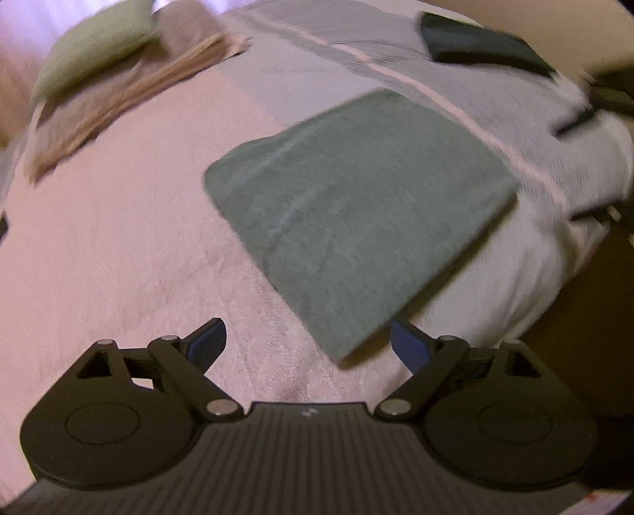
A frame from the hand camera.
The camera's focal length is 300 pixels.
Between the spot at pixel (198, 404) and the spot at pixel (401, 111), how far is it?
[A] 26.2 cm
[B] 40.1 cm
[C] 61.4 cm
B
Between the spot at pixel (251, 359) and the spot at pixel (340, 412), how far is it?
[A] 24.9 cm
[B] 39.1 cm
[C] 15.9 cm
[D] 10.1 cm
A
Between the spot at pixel (355, 45) and the spot at pixel (320, 72), how far is it?
[A] 15.5 cm
[B] 7.9 cm
[C] 4.0 cm
[D] 2.1 cm
A
What's the depth to the spot at pixel (340, 412)?
[A] 3.7 cm
[B] 6.4 cm
[C] 1.3 cm
[D] 2.2 cm
B
Estimate the camera's range to the spot at pixel (251, 359).
[A] 29.3 cm
[B] 19.9 cm
A
what depth is the spot at pixel (276, 204) at
[A] 62.6 cm
[B] 14.5 cm
[C] 30.1 cm
C
Compute the depth of the spot at pixel (320, 72) in camera coordinates.
[A] 26.2 cm
[B] 12.5 cm
[C] 55.2 cm
[D] 116.1 cm
C
